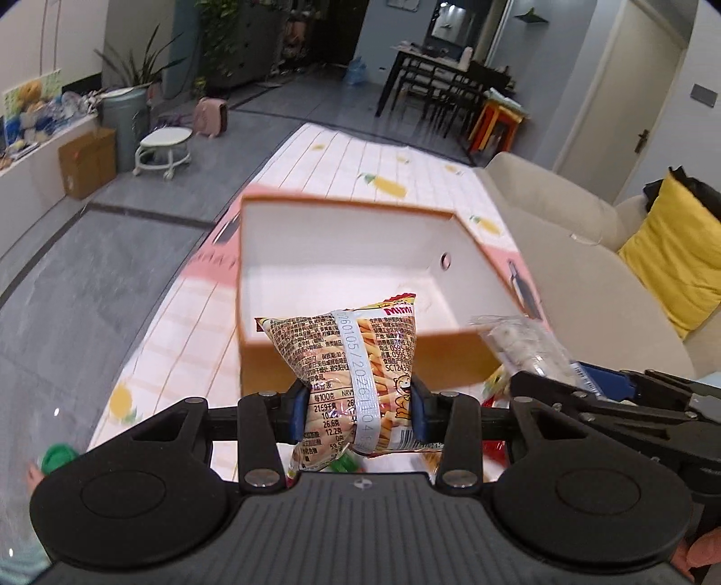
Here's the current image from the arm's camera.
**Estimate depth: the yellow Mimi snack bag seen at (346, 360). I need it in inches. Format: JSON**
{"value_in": 5.2}

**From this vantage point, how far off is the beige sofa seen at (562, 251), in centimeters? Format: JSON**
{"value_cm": 77.6}

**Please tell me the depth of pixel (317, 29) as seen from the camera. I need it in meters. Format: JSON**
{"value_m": 4.094}

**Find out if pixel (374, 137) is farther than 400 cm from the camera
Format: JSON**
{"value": false}

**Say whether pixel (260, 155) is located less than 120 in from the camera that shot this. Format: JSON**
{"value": true}

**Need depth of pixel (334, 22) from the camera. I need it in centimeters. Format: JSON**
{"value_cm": 398.0}

